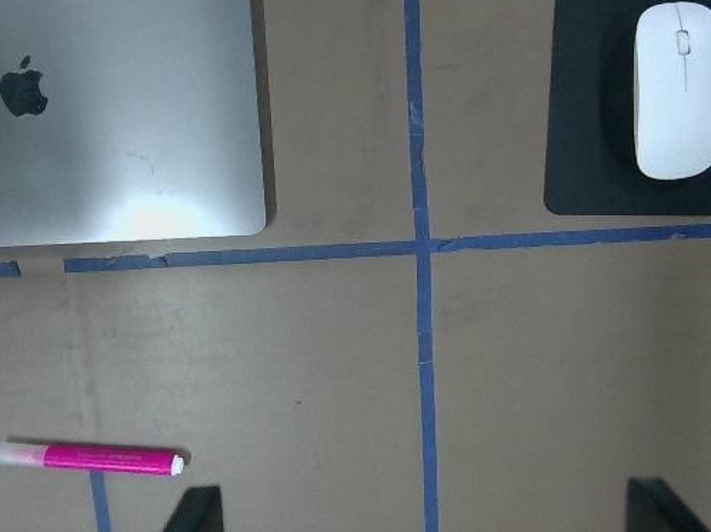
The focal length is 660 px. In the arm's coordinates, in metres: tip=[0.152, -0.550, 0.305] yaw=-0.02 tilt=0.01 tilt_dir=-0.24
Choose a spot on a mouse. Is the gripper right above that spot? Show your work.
Mouse: pixel (680, 93)
Spot straight below the gripper: (387, 290)
Gap right in the image ≈ 0.186 m
Gap up in the image ≈ 0.128 m
Image right, in the arm's axes = (cos(yaw), sin(yaw)) = (cos(-0.02), sin(-0.02)) = (1.000, -0.020)
Image up, in the arm's axes = (-sin(yaw), cos(yaw)) = (0.020, 1.000)
Move = gap right * image right + gap up * image up = 0.186 * (1.000, -0.020) + 0.128 * (0.020, 1.000) = (0.189, 0.124) m
Target = tip + move = (0.152, -0.550) + (0.189, 0.124) = (0.341, -0.426) m
Length of the move = sqrt(0.189^2 + 0.124^2) = 0.226 m
Lined up (within 0.02 m)? 0.226 >= 0.02, so no
